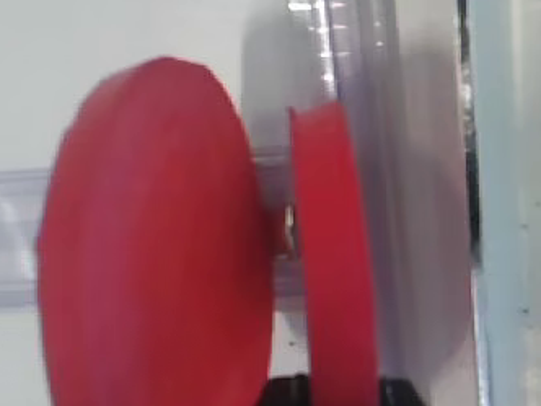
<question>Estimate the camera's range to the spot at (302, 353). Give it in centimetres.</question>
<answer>19 cm</answer>
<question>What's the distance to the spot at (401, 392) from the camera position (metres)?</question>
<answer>0.11 m</answer>
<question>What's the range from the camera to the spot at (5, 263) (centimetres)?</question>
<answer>20 cm</answer>
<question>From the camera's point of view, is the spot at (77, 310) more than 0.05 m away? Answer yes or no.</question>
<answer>Yes</answer>
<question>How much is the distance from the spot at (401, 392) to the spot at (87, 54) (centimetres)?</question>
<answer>11 cm</answer>
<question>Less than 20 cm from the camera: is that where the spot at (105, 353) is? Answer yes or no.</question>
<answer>Yes</answer>
